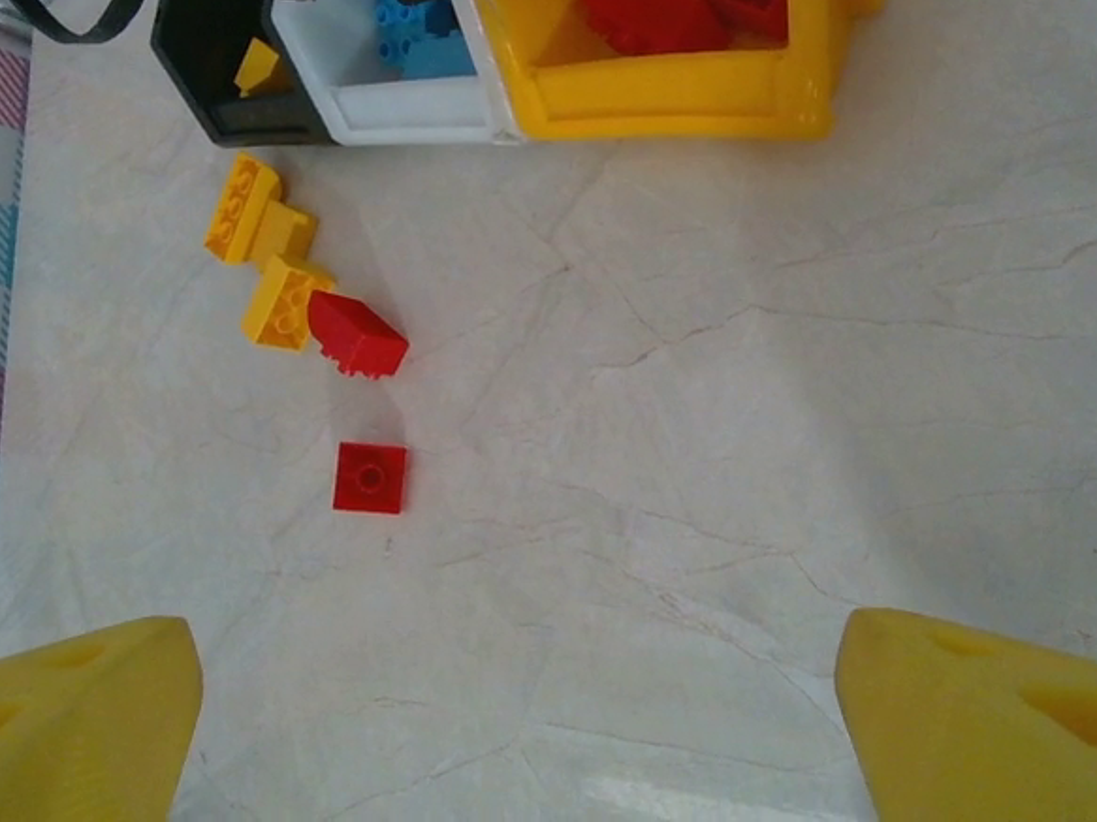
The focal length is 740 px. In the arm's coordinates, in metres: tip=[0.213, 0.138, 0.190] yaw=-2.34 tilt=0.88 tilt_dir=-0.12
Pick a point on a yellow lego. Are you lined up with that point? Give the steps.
Yellow lego: at (258, 68)
Spot straight below the gripper: (848, 570)
Error right in the image ≈ -0.278 m
Error up in the image ≈ 0.273 m
Image right, in the arm's axes = (cos(yaw), sin(yaw)) = (cos(-2.34), sin(-2.34)) = (-0.696, -0.718)
Image up, in the arm's axes = (-sin(yaw), cos(yaw)) = (0.718, -0.696)
Move = error right · image right + error up · image up = -0.278 · (-0.696, -0.718) + 0.273 · (0.718, -0.696) = (0.390, 0.010) m
Goal = tip + move = (0.213, 0.138) + (0.390, 0.010) = (0.603, 0.148) m
Length of the move = √(0.390² + 0.010²) = 0.390 m
Lined up (within 0.02 m)? 0.390 ≥ 0.02, so no
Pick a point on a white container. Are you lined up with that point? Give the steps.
White container: at (390, 108)
Spot straight below the gripper: (848, 570)
Error right in the image ≈ -0.165 m
Error up in the image ≈ 0.202 m
Image right, in the arm's axes = (cos(yaw), sin(yaw)) = (cos(-2.34), sin(-2.34)) = (-0.696, -0.718)
Image up, in the arm's axes = (-sin(yaw), cos(yaw)) = (0.718, -0.696)
Move = error right · image right + error up · image up = -0.165 · (-0.696, -0.718) + 0.202 · (0.718, -0.696) = (0.260, -0.022) m
Goal = tip + move = (0.213, 0.138) + (0.260, -0.022) = (0.473, 0.116) m
Length of the move = √(0.260² + (-0.022)²) = 0.261 m
Lined up (within 0.02 m)? 0.261 ≥ 0.02, so no
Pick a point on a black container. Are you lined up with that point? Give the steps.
Black container: at (211, 49)
Spot straight below the gripper: (848, 570)
Error right in the image ≈ -0.304 m
Error up in the image ≈ 0.288 m
Image right, in the arm's axes = (cos(yaw), sin(yaw)) = (cos(-2.34), sin(-2.34)) = (-0.696, -0.718)
Image up, in the arm's axes = (-sin(yaw), cos(yaw)) = (0.718, -0.696)
Move = error right · image right + error up · image up = -0.304 · (-0.696, -0.718) + 0.288 · (0.718, -0.696) = (0.418, 0.018) m
Goal = tip + move = (0.213, 0.138) + (0.418, 0.018) = (0.631, 0.156) m
Length of the move = √(0.418² + 0.018²) = 0.418 m
Lined up (within 0.02 m)? 0.418 ≥ 0.02, so no
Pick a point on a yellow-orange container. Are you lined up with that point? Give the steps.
Yellow-orange container: at (665, 104)
Spot straight below the gripper: (848, 570)
Error right in the image ≈ -0.036 m
Error up in the image ≈ 0.158 m
Image right, in the arm's axes = (cos(yaw), sin(yaw)) = (cos(-2.34), sin(-2.34)) = (-0.696, -0.718)
Image up, in the arm's axes = (-sin(yaw), cos(yaw)) = (0.718, -0.696)
Move = error right · image right + error up · image up = -0.036 · (-0.696, -0.718) + 0.158 · (0.718, -0.696) = (0.139, -0.084) m
Goal = tip + move = (0.213, 0.138) + (0.139, -0.084) = (0.352, 0.054) m
Length of the move = √(0.139² + (-0.084)²) = 0.162 m
Lined up (within 0.02 m)? 0.162 ≥ 0.02, so no
